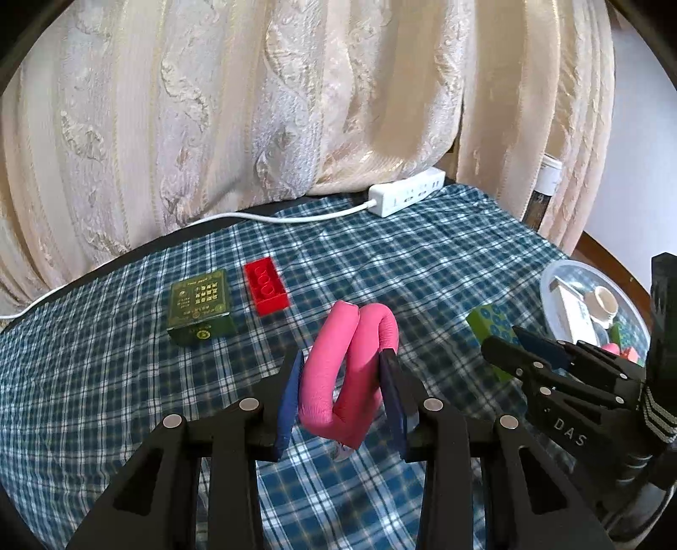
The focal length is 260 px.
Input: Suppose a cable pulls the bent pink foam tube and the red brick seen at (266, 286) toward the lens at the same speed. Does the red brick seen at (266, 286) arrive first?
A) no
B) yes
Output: A)
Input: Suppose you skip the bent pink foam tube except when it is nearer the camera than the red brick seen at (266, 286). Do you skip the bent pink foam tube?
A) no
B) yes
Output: A)
